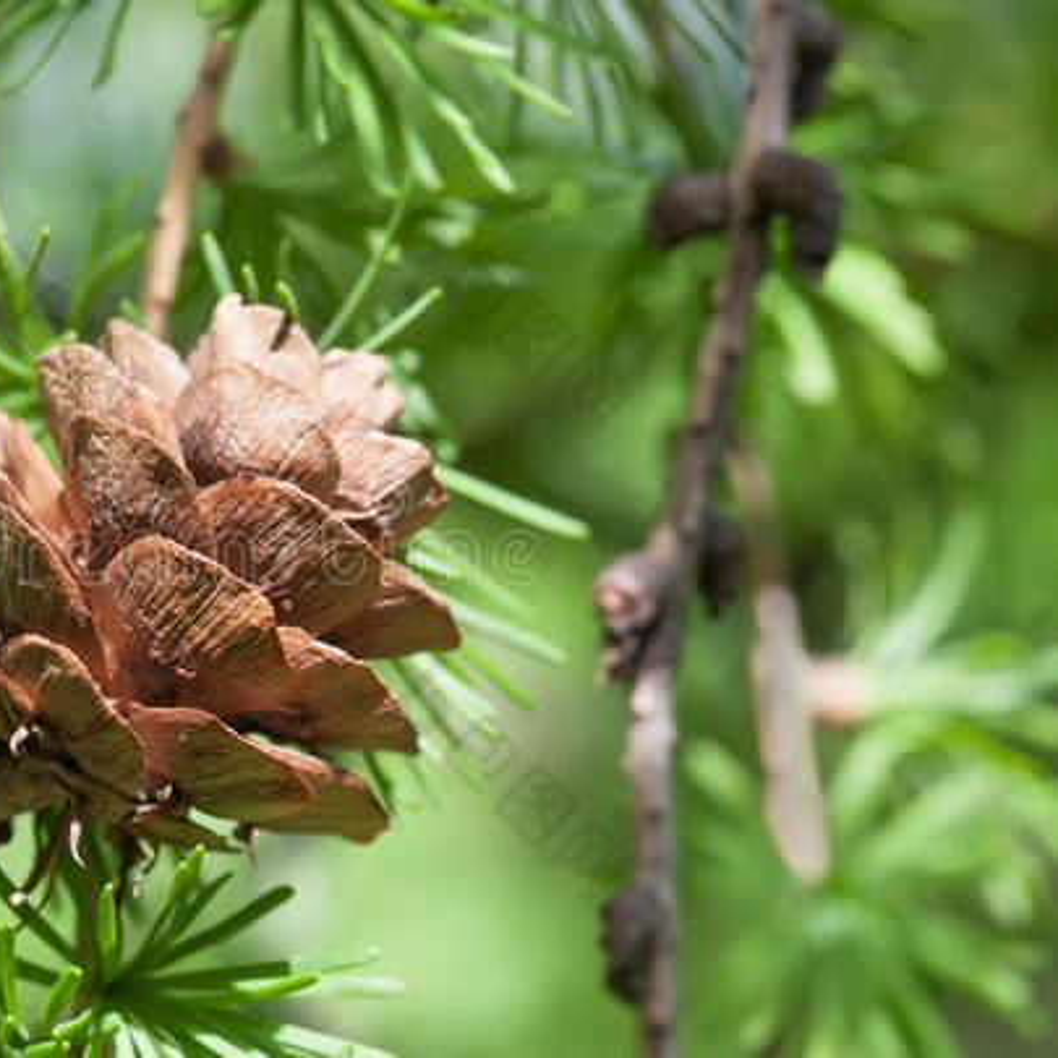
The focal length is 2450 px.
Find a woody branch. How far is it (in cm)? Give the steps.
Location: (181, 186)
Edges: (150, 330), (218, 35)
Size in the image = √((218 − 150)² + (330 − 35)²) = 303 px
Real size ≈ 1.7 cm
Depth = focal length × real size ÷ size in the image = 2450 × 1.7 ÷ 303 = 13.7 cm
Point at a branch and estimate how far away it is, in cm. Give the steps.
Location: (779, 680)
Edges: (748, 450), (805, 879)
Size in the image = √((805 − 748)² + (879 − 450)²) = 433 px
Real size ≈ 3.1 cm
Depth = focal length × real size ÷ size in the image = 2450 × 3.1 ÷ 433 = 17.5 cm
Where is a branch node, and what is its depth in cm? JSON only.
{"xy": [628, 612], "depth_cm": 13.7}
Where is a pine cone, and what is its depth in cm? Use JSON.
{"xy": [186, 583], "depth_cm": 11.3}
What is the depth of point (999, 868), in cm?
18.2
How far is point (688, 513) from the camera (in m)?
0.140
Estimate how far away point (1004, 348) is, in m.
0.212
